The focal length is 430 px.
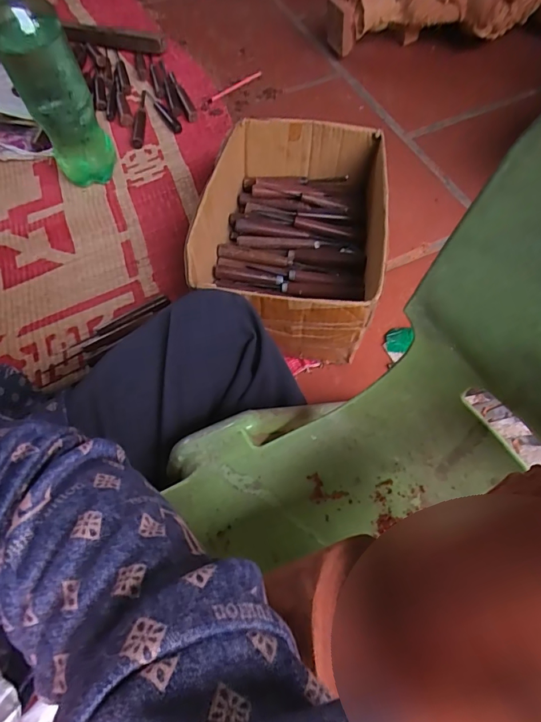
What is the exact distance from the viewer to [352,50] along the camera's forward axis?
0.912 m

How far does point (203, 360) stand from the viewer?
0.389 meters

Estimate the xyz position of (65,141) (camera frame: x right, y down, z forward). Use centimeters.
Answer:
(-34.9, -37.4, 72.9)

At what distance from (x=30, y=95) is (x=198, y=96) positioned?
0.374 m

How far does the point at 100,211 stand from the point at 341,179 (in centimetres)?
41.5

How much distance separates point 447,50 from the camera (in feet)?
2.993

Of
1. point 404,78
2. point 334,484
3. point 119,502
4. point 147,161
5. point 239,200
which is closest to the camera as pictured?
point 119,502

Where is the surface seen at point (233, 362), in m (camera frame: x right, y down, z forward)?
(-0.035, 0.001, 0.400)

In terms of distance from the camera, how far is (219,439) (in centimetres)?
32.0

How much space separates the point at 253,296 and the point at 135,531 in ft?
1.211

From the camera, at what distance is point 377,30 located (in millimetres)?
893

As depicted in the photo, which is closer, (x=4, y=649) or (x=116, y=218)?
(x=4, y=649)

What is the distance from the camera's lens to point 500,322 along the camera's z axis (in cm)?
22.9

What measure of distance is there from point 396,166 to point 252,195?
0.258 m

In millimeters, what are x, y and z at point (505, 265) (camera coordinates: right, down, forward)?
(115, -46, 208)

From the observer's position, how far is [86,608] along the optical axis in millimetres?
140

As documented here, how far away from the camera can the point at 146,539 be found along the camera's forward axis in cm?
15.8

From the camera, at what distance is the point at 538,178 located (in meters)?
0.178

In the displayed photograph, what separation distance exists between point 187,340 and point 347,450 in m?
0.170

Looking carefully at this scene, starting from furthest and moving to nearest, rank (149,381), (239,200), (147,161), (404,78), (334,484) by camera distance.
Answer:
(404,78) → (147,161) → (239,200) → (149,381) → (334,484)

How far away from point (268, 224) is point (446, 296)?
0.470 m

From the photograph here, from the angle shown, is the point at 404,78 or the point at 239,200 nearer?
the point at 239,200
